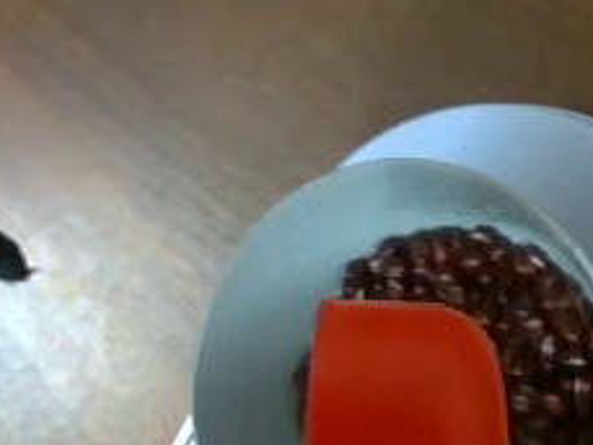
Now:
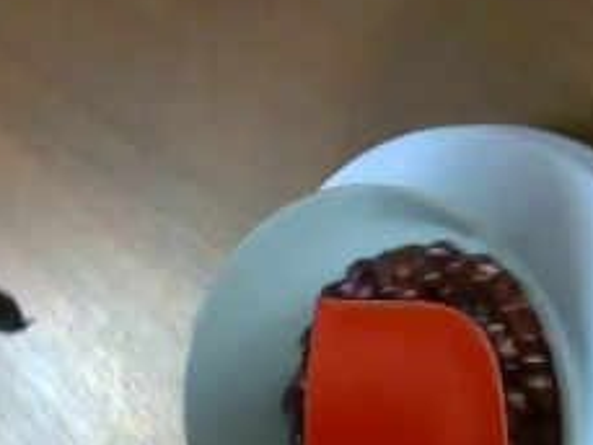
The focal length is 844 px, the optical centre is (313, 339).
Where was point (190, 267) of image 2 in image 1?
[190, 222]
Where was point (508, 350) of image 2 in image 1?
[547, 349]
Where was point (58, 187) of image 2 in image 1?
[49, 122]
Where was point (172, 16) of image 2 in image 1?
out of view
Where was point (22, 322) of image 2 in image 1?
[24, 271]
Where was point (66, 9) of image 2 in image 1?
out of view
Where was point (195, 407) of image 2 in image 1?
[203, 377]
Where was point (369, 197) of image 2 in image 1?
[408, 172]
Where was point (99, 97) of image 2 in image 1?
[104, 29]
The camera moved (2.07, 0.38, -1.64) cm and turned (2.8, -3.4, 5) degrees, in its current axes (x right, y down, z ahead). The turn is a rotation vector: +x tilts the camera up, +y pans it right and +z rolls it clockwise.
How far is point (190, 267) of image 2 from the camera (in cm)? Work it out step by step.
Same point in image 1: (190, 222)
Lens distortion: small
Without the rotation = (190, 222) rotated by (-2.8, 3.4, -5) degrees = (233, 273)
Shift in x = 233 − 190 = 43 px
Pixels from centre = 233 − 313 = -80 px
Depth = (focal length × move right − pixels from centre × move ahead) / shift = (844 × 2.07 − (-80) × (-1.64)) / 43 = (1747.08 − 131.2) / 43 = 1615.88 / 43 = 37.6 cm
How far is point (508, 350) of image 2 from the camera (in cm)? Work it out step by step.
Same point in image 1: (547, 349)
Lens distortion: small
Without the rotation = (547, 349) rotated by (-2.8, 3.4, -5) degrees = (604, 368)
Shift in x = 604 − 508 = 96 px
Pixels from centre = 604 − 313 = 291 px
Depth = (focal length × move right − pixels from centre × move ahead) / shift = (844 × 2.07 − 291 × (-1.64)) / 96 = (1747.08 − (-477.24)) / 96 = 2224.32 / 96 = 23.2 cm
